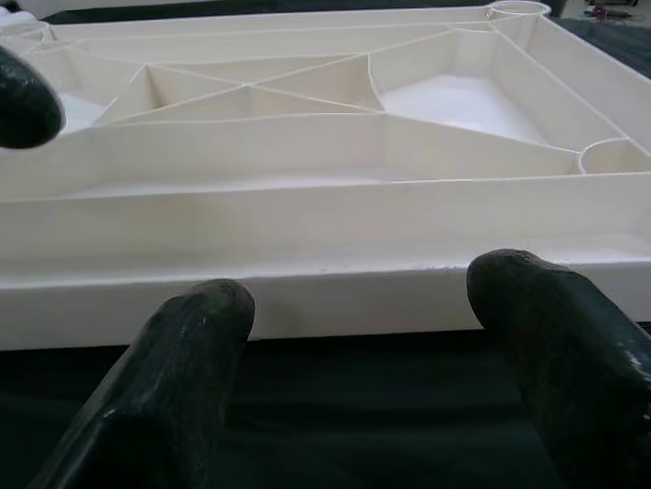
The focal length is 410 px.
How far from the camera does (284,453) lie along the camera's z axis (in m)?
0.127

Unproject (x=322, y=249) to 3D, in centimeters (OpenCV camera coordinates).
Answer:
(-0.1, 0.3, 12.7)

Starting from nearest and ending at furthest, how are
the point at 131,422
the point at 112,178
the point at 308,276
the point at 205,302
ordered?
the point at 131,422
the point at 205,302
the point at 308,276
the point at 112,178

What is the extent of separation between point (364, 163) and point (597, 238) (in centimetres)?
9.0

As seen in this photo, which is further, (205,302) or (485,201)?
(485,201)

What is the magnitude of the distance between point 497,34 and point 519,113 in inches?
2.61

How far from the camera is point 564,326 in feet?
0.219

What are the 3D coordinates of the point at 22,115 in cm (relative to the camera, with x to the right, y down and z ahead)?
(-5.7, -2.3, 7.7)

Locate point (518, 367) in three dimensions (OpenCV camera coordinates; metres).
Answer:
(0.037, 0.025, 0.080)

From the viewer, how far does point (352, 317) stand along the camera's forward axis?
0.123 metres

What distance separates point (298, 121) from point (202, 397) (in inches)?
4.90

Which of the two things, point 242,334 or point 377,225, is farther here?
point 377,225

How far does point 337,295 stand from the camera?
11.7cm

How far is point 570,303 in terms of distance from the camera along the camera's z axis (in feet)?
0.223

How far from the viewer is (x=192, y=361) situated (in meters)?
0.066

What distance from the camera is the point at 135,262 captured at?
0.125 m

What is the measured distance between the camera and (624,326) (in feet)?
0.205

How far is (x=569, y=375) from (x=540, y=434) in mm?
16

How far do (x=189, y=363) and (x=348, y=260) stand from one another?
6.0cm

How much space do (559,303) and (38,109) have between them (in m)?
0.101

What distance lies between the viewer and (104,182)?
170 mm

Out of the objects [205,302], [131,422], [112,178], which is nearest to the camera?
[131,422]

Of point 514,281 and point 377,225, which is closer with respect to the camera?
point 514,281
